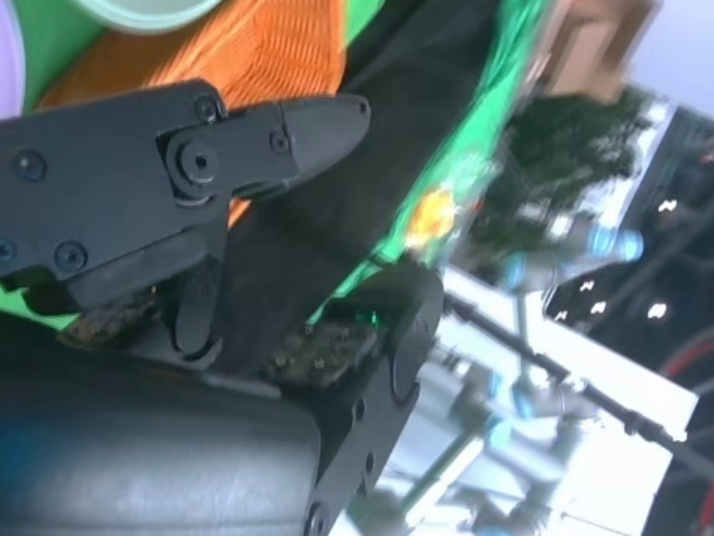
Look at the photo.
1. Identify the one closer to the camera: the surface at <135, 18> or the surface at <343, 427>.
the surface at <343, 427>
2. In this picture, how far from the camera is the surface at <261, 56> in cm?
54.3 cm
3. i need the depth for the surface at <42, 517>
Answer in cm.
6.4 cm
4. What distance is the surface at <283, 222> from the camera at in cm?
104.3 cm
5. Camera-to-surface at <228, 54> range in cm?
49.8 cm
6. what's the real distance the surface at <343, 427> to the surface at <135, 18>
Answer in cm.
25.6 cm
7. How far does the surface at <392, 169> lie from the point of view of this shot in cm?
111.7 cm
